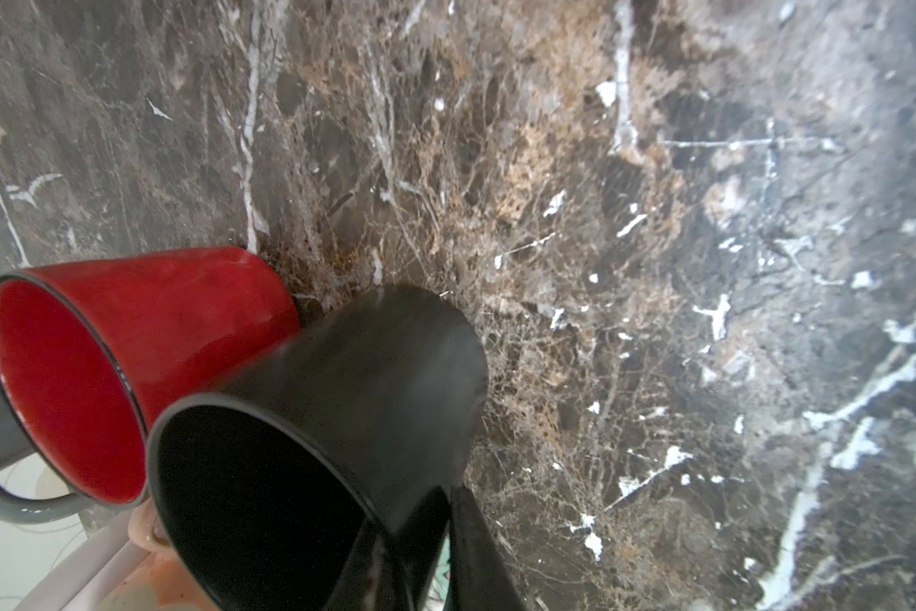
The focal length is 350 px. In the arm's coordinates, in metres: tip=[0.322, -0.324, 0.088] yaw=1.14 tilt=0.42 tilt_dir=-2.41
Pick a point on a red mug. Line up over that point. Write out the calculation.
Red mug: at (113, 336)
Going straight down, the gripper lands at: (479, 386)
Error right in the image ≈ -0.099 m
Error up in the image ≈ 0.037 m
Image right, in the arm's axes = (cos(yaw), sin(yaw)) = (cos(1.14), sin(1.14)) = (0.418, 0.909)
Image up, in the arm's axes = (-sin(yaw), cos(yaw)) = (-0.909, 0.418)
Move = error right * image right + error up * image up = -0.099 * (0.418, 0.909) + 0.037 * (-0.909, 0.418) = (-0.075, -0.075) m
Goal = tip + move = (0.322, -0.324) + (-0.075, -0.075) = (0.247, -0.399) m
Length of the move = sqrt((-0.075)^2 + (-0.075)^2) = 0.106 m
Already lined up (within 0.02 m)? 0.106 >= 0.02, so no
